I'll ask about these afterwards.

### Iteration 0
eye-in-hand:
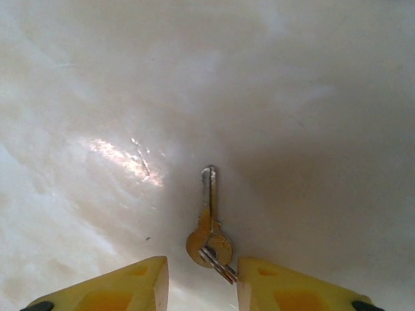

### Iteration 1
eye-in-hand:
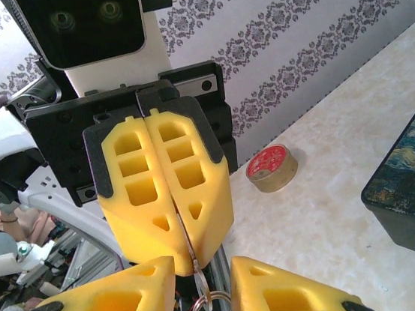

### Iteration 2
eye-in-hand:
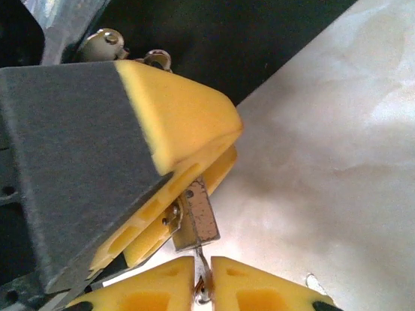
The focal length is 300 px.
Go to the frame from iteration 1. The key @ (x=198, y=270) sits 3.9in from the camera.
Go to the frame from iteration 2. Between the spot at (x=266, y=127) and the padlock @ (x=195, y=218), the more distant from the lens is the spot at (x=266, y=127).
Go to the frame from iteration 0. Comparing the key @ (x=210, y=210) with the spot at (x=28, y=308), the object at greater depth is the key @ (x=210, y=210).
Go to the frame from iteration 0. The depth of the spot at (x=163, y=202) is 3.8in.
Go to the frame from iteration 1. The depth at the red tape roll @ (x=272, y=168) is 22.3in.
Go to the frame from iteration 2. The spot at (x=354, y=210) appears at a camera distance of 4.3in.
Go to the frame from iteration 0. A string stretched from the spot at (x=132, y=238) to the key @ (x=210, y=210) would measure 1.2in.
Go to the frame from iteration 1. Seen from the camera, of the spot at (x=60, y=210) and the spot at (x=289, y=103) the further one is the spot at (x=289, y=103).
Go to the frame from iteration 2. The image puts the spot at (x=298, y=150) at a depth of 5.1in.
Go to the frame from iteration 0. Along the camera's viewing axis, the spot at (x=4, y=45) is 3.7in out.
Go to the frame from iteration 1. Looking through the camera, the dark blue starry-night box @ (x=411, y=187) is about 11.7in away.
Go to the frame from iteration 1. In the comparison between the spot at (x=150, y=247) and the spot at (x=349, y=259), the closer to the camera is the spot at (x=150, y=247).
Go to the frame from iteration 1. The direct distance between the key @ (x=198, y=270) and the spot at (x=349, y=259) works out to 13.7in.
